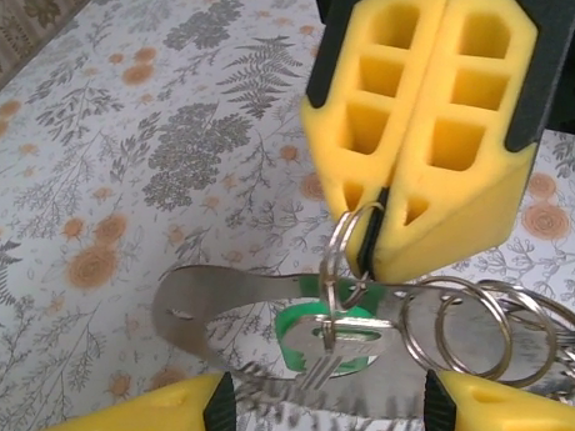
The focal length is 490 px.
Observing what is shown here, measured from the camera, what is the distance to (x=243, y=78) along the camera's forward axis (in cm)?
58.7

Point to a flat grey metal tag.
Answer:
(196, 297)

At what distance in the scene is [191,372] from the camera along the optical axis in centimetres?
37.2

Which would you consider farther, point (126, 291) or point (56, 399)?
point (126, 291)

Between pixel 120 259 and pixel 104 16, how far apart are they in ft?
1.46

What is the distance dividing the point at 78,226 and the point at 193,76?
9.22 inches

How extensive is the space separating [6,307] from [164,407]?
0.42m

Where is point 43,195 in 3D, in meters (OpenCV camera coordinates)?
(-0.249, -0.020, 0.513)

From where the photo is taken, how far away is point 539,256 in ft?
1.26

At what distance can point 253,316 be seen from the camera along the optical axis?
39.3cm

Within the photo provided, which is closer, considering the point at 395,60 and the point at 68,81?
the point at 395,60

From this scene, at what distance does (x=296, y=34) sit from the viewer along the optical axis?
62.8cm

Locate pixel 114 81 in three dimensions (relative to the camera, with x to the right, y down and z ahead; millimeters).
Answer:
(-215, -167, 620)

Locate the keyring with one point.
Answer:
(336, 260)

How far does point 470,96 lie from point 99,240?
16.72 inches

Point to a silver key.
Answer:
(353, 334)

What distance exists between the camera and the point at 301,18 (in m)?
0.65

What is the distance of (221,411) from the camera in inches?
3.36

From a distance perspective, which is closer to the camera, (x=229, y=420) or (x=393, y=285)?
(x=229, y=420)

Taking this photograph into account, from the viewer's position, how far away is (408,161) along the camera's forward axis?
9.8 cm

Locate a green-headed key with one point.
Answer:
[290, 339]
